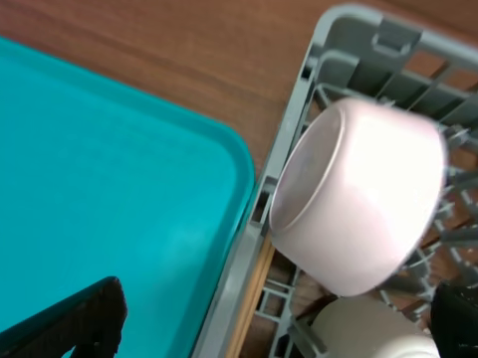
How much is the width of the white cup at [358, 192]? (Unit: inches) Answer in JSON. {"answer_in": 3.2}
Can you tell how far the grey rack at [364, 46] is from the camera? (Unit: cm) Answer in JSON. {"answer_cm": 23.9}
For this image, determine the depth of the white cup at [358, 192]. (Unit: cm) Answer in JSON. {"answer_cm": 14.7}
